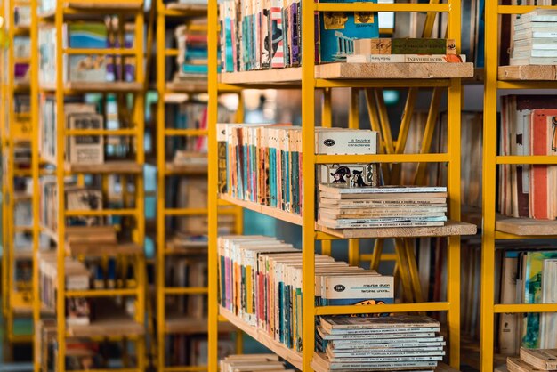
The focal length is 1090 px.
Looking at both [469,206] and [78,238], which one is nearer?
[469,206]

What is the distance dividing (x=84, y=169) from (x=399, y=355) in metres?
2.90

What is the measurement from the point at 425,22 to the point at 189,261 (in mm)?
2905

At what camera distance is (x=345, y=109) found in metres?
6.13

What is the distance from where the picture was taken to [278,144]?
3.61m

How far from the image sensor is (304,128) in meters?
3.23

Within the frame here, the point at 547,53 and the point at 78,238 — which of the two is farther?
the point at 78,238

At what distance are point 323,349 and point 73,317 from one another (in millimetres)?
2896

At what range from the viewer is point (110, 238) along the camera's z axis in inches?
232

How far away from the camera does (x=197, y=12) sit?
18.9 feet

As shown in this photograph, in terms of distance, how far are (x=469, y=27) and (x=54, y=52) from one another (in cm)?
281

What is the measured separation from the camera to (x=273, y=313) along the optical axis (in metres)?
3.70

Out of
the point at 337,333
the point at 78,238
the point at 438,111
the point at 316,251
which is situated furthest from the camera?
the point at 78,238

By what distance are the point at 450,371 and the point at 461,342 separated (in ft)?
1.84

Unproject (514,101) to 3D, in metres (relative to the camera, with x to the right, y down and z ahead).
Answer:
(0.78, -0.28, 3.59)

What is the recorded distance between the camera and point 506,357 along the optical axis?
3.65 metres

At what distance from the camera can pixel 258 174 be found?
12.6 ft

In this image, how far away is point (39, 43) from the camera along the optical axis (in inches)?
254

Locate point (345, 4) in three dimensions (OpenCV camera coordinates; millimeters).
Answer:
(202, -545, 3277)

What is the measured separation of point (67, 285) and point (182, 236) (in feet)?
2.25

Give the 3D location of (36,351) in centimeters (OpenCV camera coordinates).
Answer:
(-145, 99, 655)

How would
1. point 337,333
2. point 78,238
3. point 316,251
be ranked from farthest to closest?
point 78,238, point 316,251, point 337,333

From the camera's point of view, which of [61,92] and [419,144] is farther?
[61,92]
